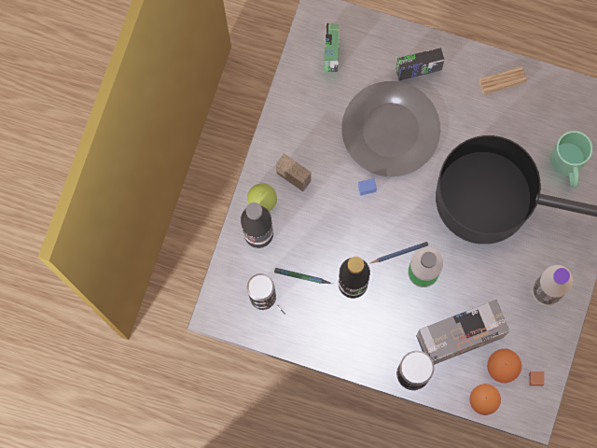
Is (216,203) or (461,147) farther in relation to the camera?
(216,203)

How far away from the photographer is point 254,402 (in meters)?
3.568

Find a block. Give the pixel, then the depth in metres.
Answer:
[367, 187], 3.011 metres

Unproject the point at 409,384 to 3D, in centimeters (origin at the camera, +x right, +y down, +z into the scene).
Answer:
(21.2, 30.5, 285.4)

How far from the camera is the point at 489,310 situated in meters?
2.888

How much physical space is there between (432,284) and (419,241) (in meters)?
0.095

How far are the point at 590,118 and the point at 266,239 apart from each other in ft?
2.340

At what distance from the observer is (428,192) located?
3.041 meters

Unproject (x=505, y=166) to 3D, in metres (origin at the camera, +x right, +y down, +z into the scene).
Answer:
(0.420, -0.117, 3.045)

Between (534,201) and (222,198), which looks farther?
(222,198)

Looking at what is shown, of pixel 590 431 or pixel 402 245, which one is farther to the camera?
pixel 590 431

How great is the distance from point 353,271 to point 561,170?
529mm

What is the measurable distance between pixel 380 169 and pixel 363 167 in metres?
0.034

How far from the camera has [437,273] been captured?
289.8 cm

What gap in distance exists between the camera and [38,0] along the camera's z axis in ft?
12.382

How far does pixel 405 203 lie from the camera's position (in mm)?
3037

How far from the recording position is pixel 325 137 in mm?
3066

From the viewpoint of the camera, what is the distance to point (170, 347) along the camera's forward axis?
3.596m
